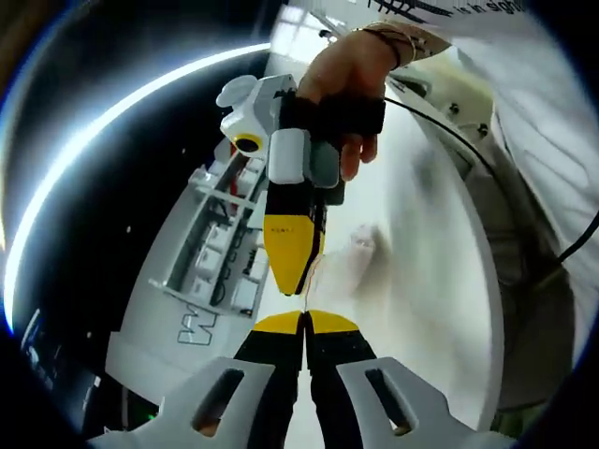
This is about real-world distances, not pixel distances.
The straight-line distance between the spot at pixel (x=400, y=357) and the spot at pixel (x=414, y=296) is 5.4 cm.
As far as I can tell, the spot at pixel (x=400, y=357) is 11.8 cm from the camera.
The range from the camera to the white wall panel near (x=164, y=319) is 209.6 cm.
The spot at pixel (x=346, y=329) lies at roughly 8.6 cm from the camera.
In this image, the depth of the spot at pixel (x=414, y=296) is roughly 13.7 cm.
The segment joining the white wall panel near (x=164, y=319) and the spot at pixel (x=197, y=253) has a length of 117.6 cm.
Depth comparison of the spot at pixel (x=299, y=171) and the spot at pixel (x=247, y=233): the farther is the spot at pixel (x=247, y=233).
